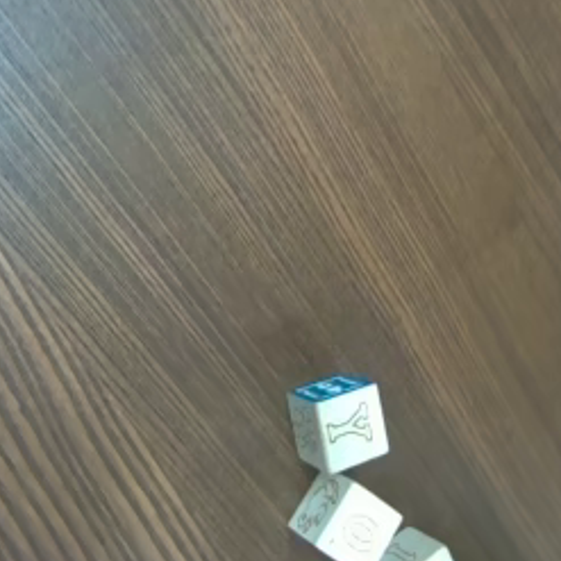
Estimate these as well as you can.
Prompt: need width of the animal-marked cube located at (337, 419)
Use inches.
Response: 1.5 inches.

